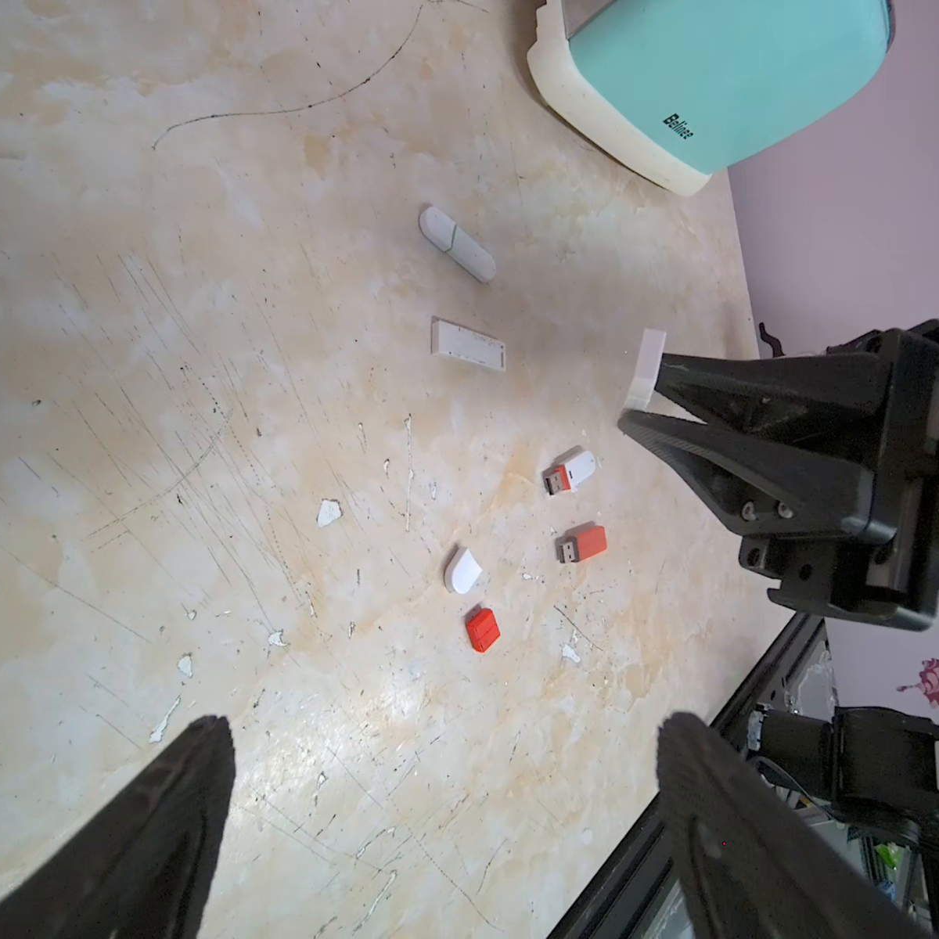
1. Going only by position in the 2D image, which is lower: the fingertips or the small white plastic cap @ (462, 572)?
The fingertips
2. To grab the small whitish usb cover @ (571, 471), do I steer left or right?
Right
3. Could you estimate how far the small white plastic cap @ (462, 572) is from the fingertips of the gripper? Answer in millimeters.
194mm
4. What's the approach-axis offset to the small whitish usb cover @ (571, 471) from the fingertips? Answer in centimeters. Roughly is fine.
26cm
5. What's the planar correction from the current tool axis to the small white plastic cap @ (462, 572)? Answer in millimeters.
13mm to the right; 98mm down
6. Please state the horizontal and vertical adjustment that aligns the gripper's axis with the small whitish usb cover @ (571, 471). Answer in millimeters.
93mm to the right; 90mm down
